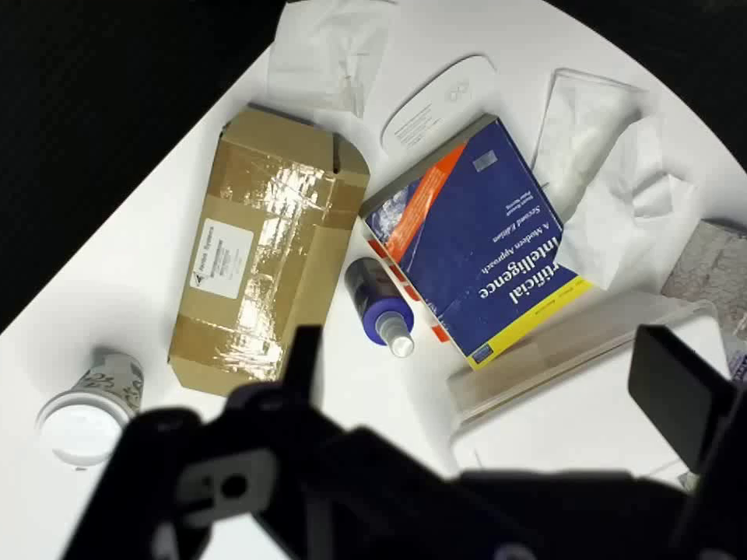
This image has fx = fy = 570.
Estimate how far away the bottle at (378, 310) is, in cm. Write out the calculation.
Actual size ≈ 4.4 cm
Edges: (362, 321), (400, 295)
Apparent size = √((400 - 362)² + (321 - 295)²) = 46 px
Depth = focal length × actual size / apparent size = 570 × 4.4 / 46 = 54.5 cm
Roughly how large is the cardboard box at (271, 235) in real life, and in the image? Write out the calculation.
Actual size ≈ 30.9 cm
Edges: (225, 394), (304, 124)
Apparent size = √((304 - 225)² + (394 - 124)²) = 281 px
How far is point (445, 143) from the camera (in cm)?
64.2
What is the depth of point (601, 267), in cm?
68.4
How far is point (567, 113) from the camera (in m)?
0.66
